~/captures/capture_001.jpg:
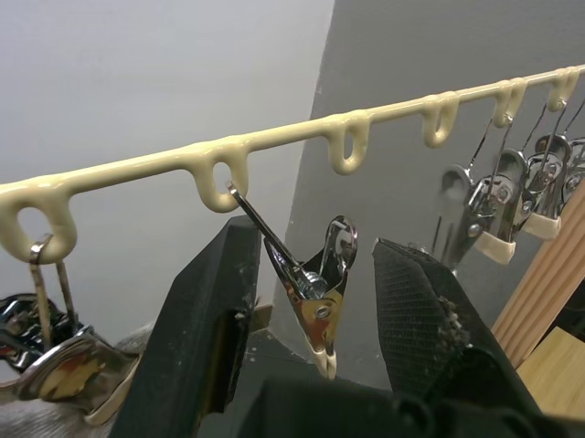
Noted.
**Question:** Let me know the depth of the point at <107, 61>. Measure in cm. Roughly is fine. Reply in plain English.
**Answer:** The camera is separated from the point at <107, 61> by 55 cm.

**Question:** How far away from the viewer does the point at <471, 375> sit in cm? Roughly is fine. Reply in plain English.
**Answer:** The distance between the lens and the point at <471, 375> is 6 cm.

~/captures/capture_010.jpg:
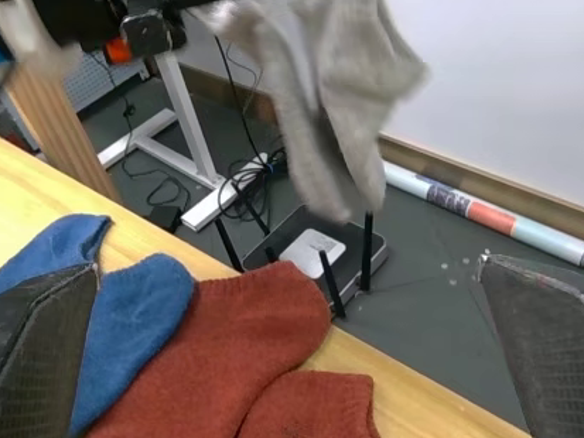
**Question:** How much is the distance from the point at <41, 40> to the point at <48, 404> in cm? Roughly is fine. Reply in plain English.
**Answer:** The Euclidean distance from the point at <41, 40> to the point at <48, 404> measures 13 cm.

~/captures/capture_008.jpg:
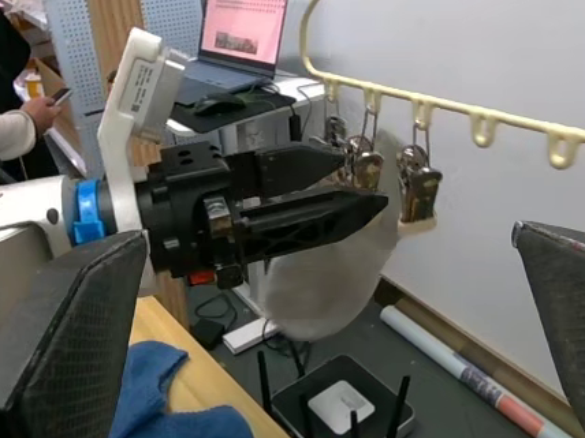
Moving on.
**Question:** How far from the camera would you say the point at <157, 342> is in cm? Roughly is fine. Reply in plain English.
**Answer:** The z-distance from the camera to the point at <157, 342> is 47 cm.

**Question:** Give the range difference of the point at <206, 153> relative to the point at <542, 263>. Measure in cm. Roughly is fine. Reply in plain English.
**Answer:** Seen from the camera, the point at <206, 153> lies further off than the point at <542, 263> by about 14 cm.

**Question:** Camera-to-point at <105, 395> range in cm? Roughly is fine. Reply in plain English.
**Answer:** Along the camera's viewing axis, the point at <105, 395> is 8 cm out.

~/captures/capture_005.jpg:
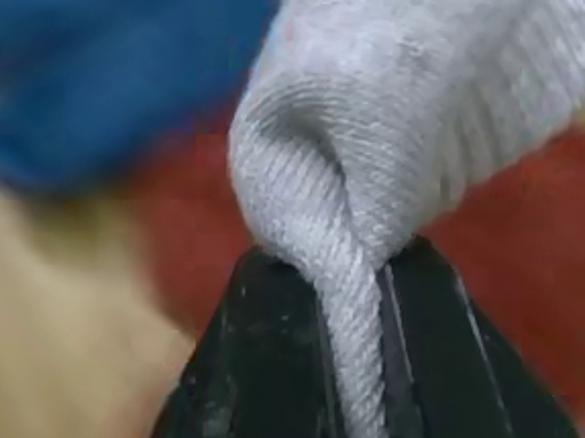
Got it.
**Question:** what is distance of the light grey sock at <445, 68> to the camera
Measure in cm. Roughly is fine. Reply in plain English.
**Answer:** The light grey sock at <445, 68> sits 8 cm from the camera.

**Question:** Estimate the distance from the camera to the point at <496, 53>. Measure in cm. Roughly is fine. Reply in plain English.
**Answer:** The distance from the camera to the point at <496, 53> is 8 cm.

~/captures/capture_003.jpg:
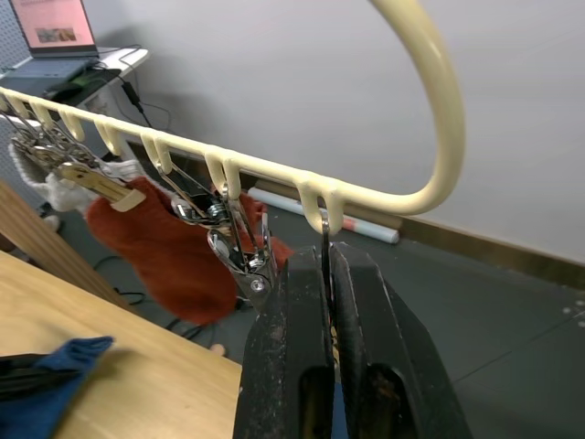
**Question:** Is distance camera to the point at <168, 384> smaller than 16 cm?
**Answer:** No.

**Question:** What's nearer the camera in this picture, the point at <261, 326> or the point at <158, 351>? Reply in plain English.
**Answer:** Looking at the point at <261, 326> and the point at <158, 351>, the camera sits closer to the point at <261, 326>.

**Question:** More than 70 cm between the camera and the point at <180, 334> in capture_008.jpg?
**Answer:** No.

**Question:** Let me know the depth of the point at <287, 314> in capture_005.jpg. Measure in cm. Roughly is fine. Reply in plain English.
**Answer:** Relative to the camera, the point at <287, 314> in capture_005.jpg sits at a depth of 7 cm.

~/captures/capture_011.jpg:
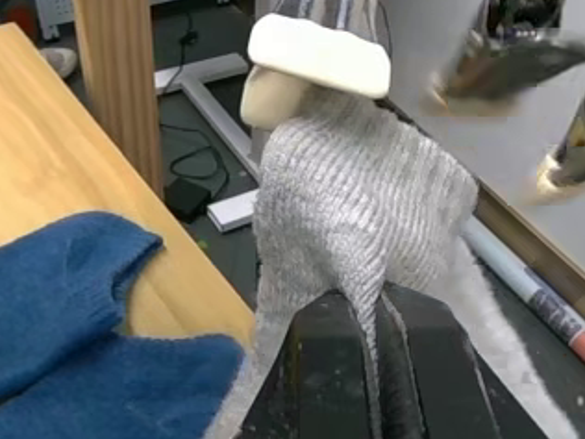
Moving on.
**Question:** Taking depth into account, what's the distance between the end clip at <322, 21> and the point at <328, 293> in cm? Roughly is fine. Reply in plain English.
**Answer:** The estimated distance from the point at <328, 293> to the end clip at <322, 21> is 5 cm.

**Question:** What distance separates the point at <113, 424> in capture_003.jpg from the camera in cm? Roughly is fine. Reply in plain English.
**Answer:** The camera sees the point at <113, 424> in capture_003.jpg at a depth of 35 cm.

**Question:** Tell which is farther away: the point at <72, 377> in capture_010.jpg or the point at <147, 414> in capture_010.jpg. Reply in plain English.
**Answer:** Depth comparison of the point at <72, 377> in capture_010.jpg and the point at <147, 414> in capture_010.jpg: the farther is the point at <147, 414> in capture_010.jpg.

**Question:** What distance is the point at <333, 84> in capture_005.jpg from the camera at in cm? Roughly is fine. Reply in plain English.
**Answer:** The depth of the point at <333, 84> in capture_005.jpg is 8 cm.

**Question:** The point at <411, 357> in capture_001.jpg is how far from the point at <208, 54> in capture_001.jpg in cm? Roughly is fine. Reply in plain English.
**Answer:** The direct distance between the point at <208, 54> in capture_001.jpg and the point at <411, 357> in capture_001.jpg works out to 66 cm.

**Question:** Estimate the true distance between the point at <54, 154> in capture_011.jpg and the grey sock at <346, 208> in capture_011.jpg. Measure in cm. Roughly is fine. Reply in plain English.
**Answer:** Straight-line distance, the point at <54, 154> in capture_011.jpg to the grey sock at <346, 208> in capture_011.jpg: 39 cm.

